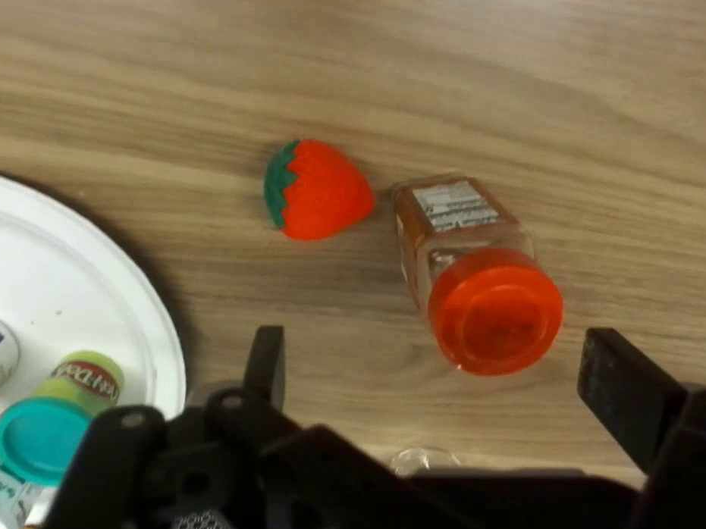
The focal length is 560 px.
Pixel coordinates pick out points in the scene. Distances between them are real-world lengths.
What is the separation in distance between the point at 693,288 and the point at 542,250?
9.4cm

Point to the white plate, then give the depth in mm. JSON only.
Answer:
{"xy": [32, 251], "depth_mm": 275}

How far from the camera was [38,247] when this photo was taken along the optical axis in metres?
0.273

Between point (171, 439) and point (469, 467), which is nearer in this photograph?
point (171, 439)

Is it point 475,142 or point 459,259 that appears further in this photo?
point 475,142

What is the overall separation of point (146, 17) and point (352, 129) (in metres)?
0.102

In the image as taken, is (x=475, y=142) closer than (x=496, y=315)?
No

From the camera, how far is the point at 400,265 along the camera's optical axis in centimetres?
29.9

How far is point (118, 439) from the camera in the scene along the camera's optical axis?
0.324 feet

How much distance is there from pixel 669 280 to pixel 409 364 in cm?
15.2

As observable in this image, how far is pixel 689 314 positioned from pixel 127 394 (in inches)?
12.78

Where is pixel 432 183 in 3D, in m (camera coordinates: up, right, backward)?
(0.039, 0.038, -0.272)

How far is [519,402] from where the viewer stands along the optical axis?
0.345m

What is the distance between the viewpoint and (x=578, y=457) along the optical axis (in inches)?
14.47

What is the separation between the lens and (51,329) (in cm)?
29.6

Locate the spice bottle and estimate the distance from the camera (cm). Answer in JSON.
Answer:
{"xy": [475, 270], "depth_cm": 18.7}

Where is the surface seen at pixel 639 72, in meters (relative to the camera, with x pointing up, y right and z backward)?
(0.090, 0.134, -0.267)

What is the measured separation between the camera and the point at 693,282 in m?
0.319

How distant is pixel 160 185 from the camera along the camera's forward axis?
0.883 feet
